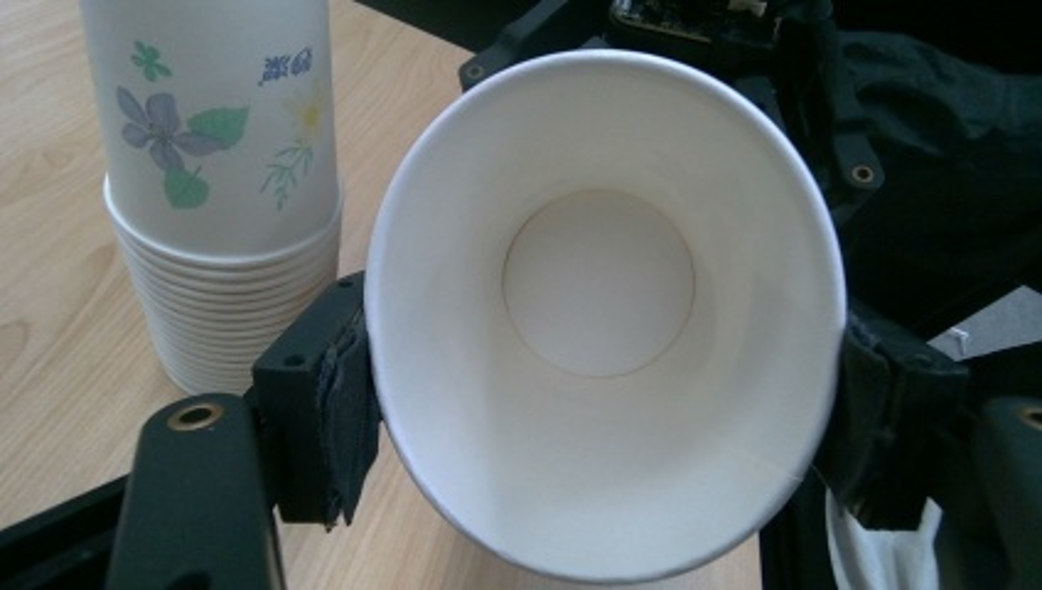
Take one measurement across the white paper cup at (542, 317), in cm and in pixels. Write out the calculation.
Real size: about 7.2 cm
Edges: (367, 317), (844, 317)
Size in pixels = 844 - 367 = 477 px
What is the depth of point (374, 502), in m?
0.221
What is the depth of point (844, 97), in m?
0.144
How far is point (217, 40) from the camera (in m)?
0.120
